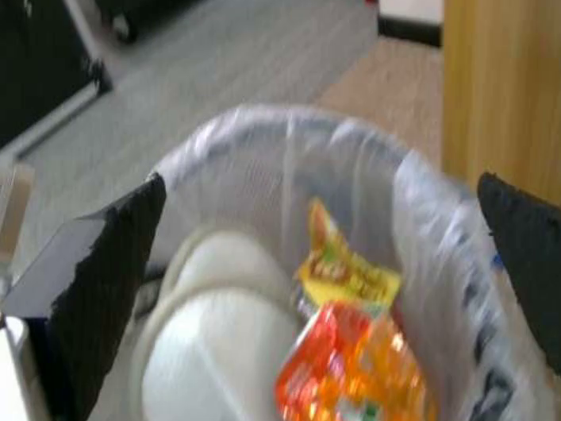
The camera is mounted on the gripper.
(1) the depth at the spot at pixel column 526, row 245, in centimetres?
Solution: Approx. 9.9 centimetres.
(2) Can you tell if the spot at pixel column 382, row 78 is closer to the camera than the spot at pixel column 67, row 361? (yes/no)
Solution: No.
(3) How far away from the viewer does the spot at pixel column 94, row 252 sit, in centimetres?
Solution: Approx. 8.7 centimetres.
